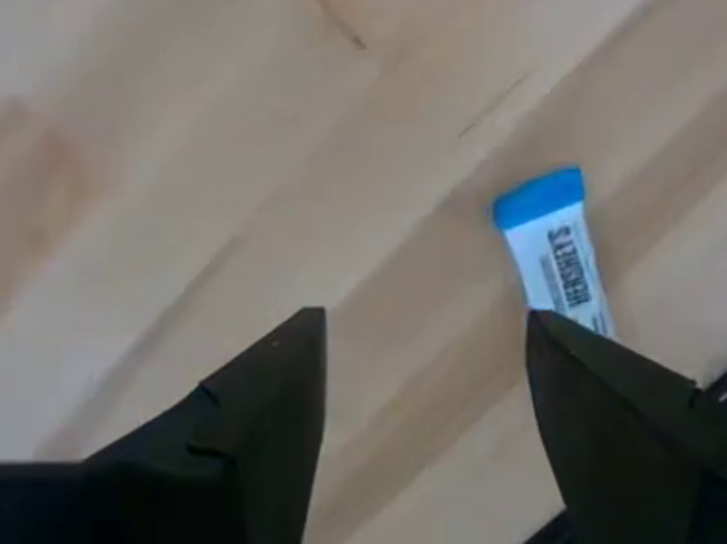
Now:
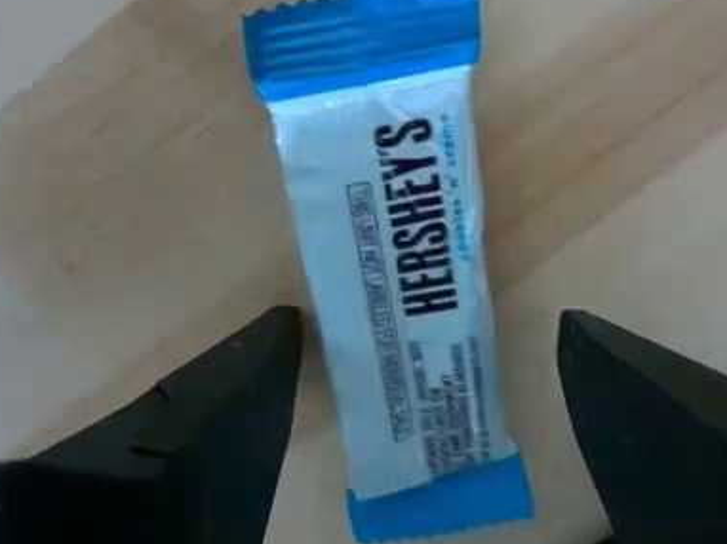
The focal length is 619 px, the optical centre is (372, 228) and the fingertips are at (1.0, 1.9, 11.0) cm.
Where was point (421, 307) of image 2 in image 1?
[575, 302]
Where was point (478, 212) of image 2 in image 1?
[593, 257]
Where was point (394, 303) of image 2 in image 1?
[564, 302]
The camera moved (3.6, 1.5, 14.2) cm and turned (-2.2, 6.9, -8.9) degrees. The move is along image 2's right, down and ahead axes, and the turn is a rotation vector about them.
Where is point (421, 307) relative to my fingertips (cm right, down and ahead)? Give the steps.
In image 1: (575, 302)
Lens distortion: small
With the camera's turn undone = (575, 302) rotated by (2.2, -6.9, 8.9) degrees = (483, 300)
Shift in x = 483 − 421 = 62 px
Pixels from centre = 483 − 372 = 111 px
Depth = (focal length × move right − pixels from centre × move ahead) / shift = (619 × 3.6 − 111 × 14.2) / 62 = (2228.4 − 1576.2) / 62 = 652.2 / 62 = 10.5 cm
Right of the camera = (x − centre x) × depth / focal length = (421 − 372) × 10.5 / 619 = 0.8 cm
Down from the camera = (y − centre y) × depth / focal length = (307 − 228) × 10.5 / 619 = 1.3 cm
From the fingertips = (right, down, depth) − fingertips = (0.8, 1.3, 10.5) − (1.0, 1.9, 11.0) = (-0.2, -0.6, -0.5) cm
Between the fingers? yes
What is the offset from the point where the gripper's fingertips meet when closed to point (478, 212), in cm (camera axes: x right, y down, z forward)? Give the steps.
In image 1: (593, 257)
Lens distortion: small
With the camera's turn undone = (593, 257) rotated by (2.2, -6.9, 8.9) degrees = (507, 260)
Shift in y = 260 − 212 = 48 px
Pixels from centre = 260 − 228 = 32 px
Depth = (focal length × move down − pixels from centre × move ahead) / shift = (619 × 1.5 − 32 × 14.2) / 48 = (928.5 − 454.4) / 48 = 474.1 / 48 = 9.9 cm
Right of the camera = (x − centre x) × depth / focal length = (478 − 372) × 9.9 / 619 = 1.7 cm
Down from the camera = (y − centre y) × depth / focal length = (212 − 228) × 9.9 / 619 = -0.3 cm
From the fingertips = (right, down, depth) − fingertips = (1.7, -0.3, 9.9) − (1.0, 1.9, 11.0) = (0.7, -2.2, -1.1) cm
Between the fingers? no
